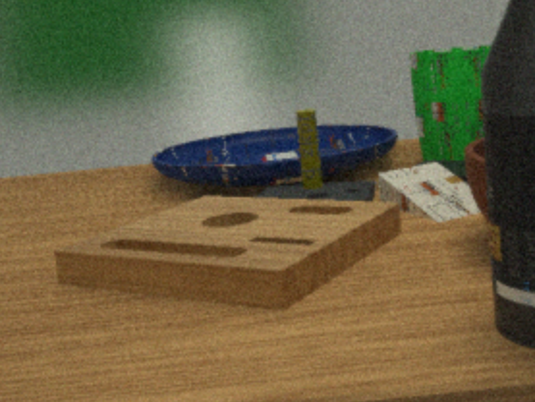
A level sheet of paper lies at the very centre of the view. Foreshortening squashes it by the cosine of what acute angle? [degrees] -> Approx. 78°
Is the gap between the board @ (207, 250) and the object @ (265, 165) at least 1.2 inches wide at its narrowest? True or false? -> True
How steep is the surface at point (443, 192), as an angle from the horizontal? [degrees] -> Approx. 19°
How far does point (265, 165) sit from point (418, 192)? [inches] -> Approx. 4.8 inches
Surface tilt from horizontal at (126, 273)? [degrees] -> Approx. 90°
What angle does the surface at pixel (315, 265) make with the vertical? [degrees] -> Approx. 1°
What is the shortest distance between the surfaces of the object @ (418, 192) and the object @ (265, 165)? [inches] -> Approx. 2.9 inches
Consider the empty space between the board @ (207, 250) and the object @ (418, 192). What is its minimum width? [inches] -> Approx. 1.0 inches
